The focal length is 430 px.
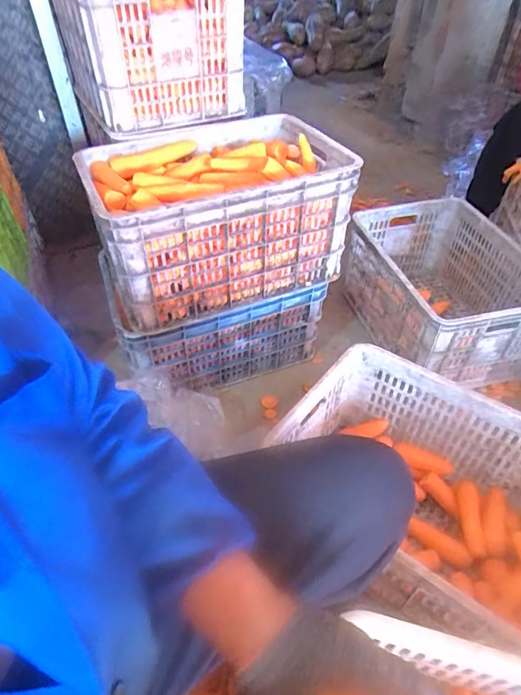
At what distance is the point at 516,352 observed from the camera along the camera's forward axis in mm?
1115

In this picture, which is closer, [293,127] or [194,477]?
[194,477]

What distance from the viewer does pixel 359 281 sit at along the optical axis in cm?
135.0

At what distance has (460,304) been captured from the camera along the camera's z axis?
139.9 cm

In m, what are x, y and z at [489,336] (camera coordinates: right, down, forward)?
(0.543, -0.023, 1.061)

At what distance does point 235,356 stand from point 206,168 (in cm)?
44.7

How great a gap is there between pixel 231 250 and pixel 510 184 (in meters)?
1.07

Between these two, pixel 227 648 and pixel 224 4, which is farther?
pixel 224 4

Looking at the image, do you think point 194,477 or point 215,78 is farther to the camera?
point 215,78

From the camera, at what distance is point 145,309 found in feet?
2.90

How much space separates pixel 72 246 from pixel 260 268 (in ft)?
3.45

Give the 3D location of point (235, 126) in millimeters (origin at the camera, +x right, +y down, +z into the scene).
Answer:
(-65, -551, 1112)

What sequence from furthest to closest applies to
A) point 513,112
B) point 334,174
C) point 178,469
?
point 513,112 > point 334,174 > point 178,469

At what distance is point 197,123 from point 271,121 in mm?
186

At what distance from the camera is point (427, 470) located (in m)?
0.93

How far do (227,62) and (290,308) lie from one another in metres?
0.61

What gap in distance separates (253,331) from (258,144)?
44.1cm

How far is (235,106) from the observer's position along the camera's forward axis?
44.15 inches

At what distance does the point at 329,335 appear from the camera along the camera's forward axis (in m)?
1.29

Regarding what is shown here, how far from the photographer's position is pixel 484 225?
129.0 centimetres

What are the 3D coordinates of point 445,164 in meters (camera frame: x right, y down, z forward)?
(0.835, -0.824, 2.045)

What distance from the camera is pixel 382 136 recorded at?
2332mm

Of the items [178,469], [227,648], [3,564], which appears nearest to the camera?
[3,564]
